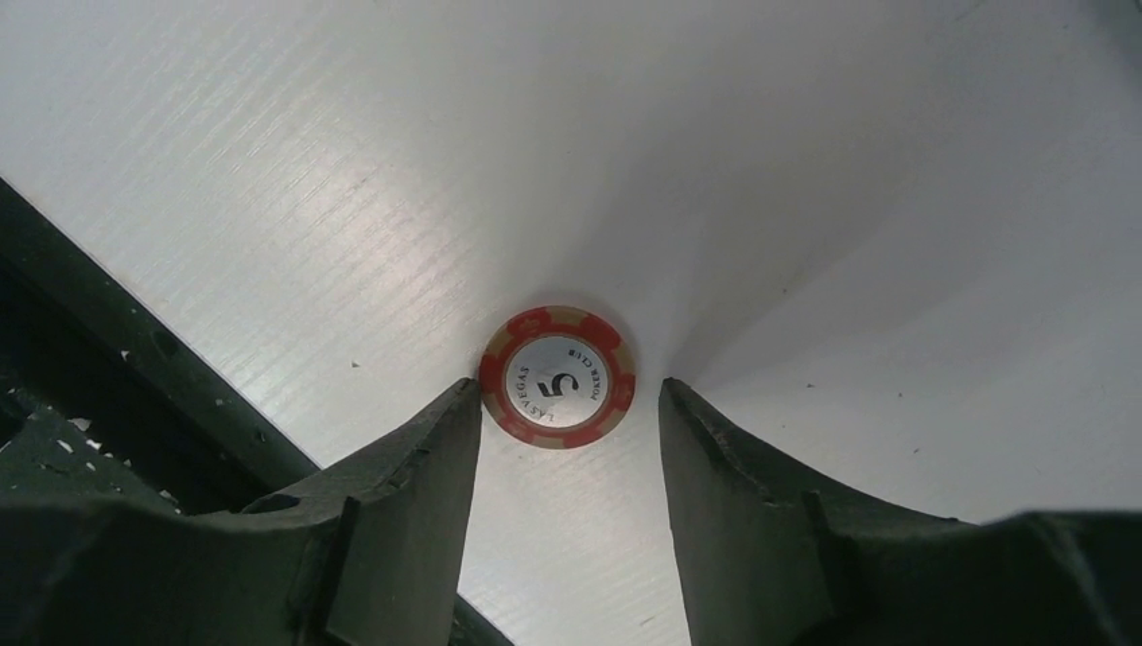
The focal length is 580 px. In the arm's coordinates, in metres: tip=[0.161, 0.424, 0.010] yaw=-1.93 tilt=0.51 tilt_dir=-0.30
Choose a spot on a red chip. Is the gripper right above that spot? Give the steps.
Red chip: pixel (556, 364)
Where the gripper would land: (569, 387)
Gap right in the picture: about -0.003 m
Gap up in the picture: about 0.007 m
Picture right, in the arm's axes = (cos(yaw), sin(yaw)) = (cos(-1.93), sin(-1.93)) = (-0.352, -0.936)
Picture up, in the arm's axes = (-sin(yaw), cos(yaw)) = (0.936, -0.352)
Move = gap right * picture right + gap up * picture up = -0.003 * (-0.352, -0.936) + 0.007 * (0.936, -0.352) = (0.008, 0.000) m
Target = tip + move = (0.161, 0.424) + (0.008, 0.000) = (0.169, 0.424) m
Distance to move = sqrt(0.008^2 + 0.000^2) = 0.008 m
Lined up (within 0.02 m)? 0.008 < 0.02, so yes
